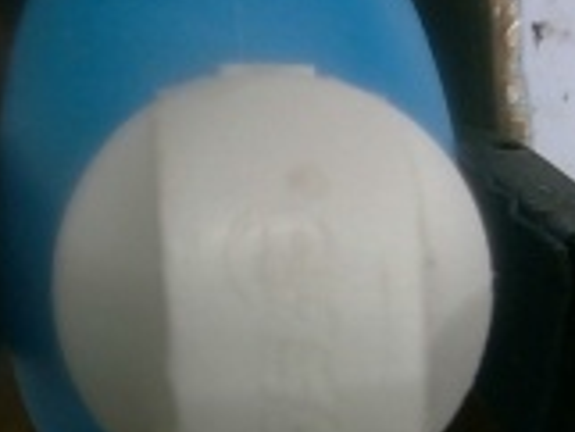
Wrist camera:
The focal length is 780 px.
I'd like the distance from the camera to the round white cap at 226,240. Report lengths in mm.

59 millimetres.

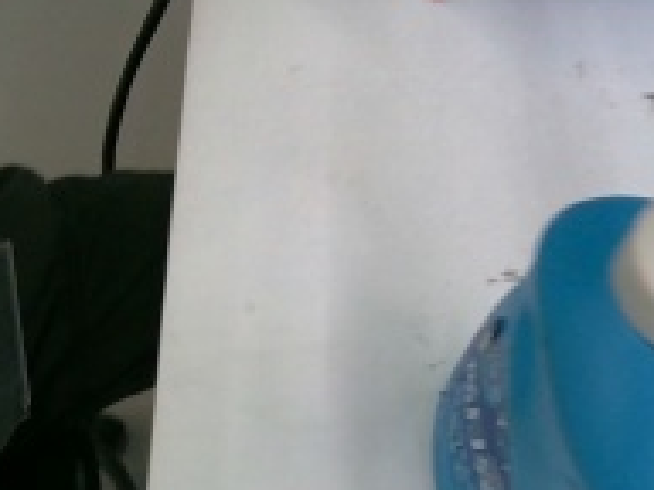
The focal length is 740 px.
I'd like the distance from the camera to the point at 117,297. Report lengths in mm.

481 millimetres.

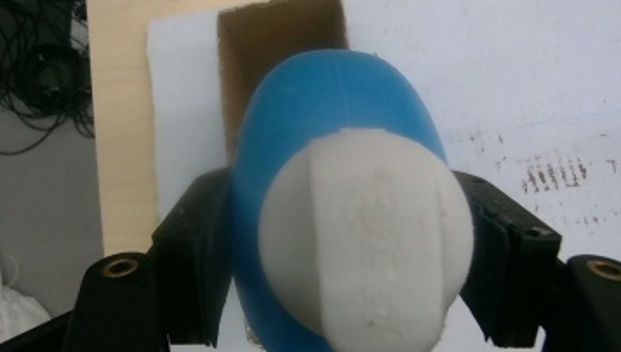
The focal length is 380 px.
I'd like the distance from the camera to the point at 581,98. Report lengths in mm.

436 millimetres.

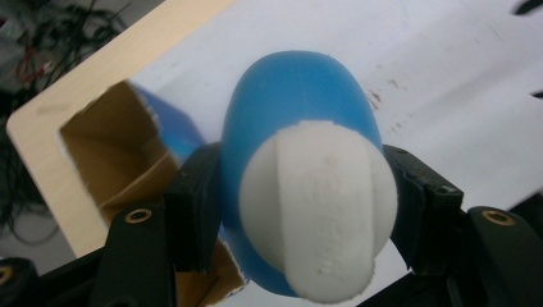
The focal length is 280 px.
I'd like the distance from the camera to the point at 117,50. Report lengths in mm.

496 millimetres.

